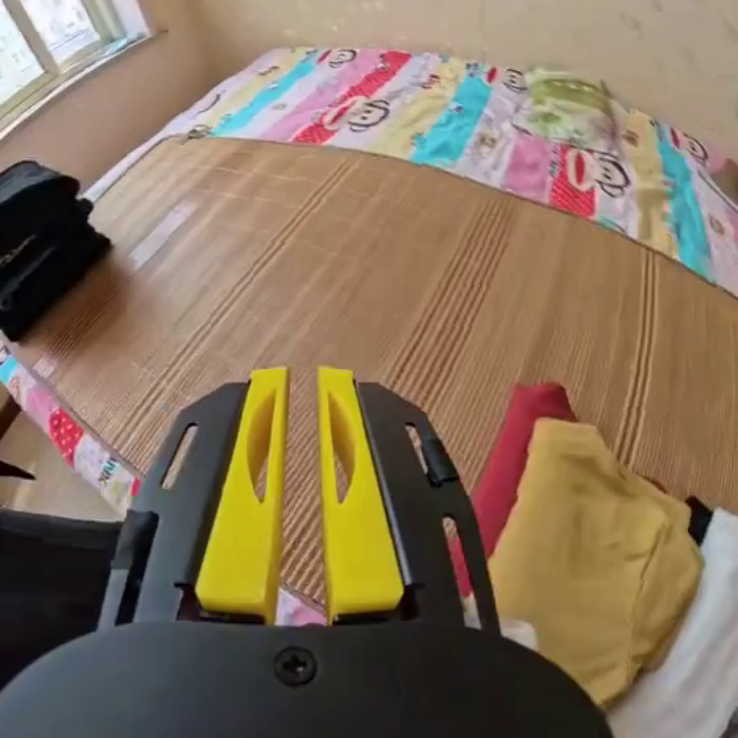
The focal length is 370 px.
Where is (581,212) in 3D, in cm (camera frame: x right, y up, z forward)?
(55.9, 39.2, 83.2)

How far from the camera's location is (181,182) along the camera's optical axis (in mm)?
996

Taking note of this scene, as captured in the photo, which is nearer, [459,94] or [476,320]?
[476,320]

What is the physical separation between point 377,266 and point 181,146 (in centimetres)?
103.3

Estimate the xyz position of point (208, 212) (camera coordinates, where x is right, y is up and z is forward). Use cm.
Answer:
(-42.3, 43.8, 89.2)

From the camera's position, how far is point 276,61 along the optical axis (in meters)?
1.531

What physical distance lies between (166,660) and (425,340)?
25.31 inches

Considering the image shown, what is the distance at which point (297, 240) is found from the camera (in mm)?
797

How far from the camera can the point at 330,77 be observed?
4.364ft

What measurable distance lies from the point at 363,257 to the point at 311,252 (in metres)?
0.115

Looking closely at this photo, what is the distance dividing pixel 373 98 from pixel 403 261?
897mm

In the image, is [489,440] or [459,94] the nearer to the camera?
[489,440]

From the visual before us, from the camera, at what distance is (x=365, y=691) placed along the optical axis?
4.1cm

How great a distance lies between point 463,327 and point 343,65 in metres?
1.537

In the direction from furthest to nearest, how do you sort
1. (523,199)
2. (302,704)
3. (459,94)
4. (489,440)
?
(459,94)
(523,199)
(489,440)
(302,704)

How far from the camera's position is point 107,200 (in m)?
1.016

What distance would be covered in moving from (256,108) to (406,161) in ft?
2.600

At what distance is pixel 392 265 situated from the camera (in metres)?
0.745

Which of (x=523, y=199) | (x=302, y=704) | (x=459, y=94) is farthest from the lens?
(x=459, y=94)

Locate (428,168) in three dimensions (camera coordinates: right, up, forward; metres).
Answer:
(0.178, 0.532, 0.911)

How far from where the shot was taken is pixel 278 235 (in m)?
0.812

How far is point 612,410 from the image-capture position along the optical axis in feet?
1.924
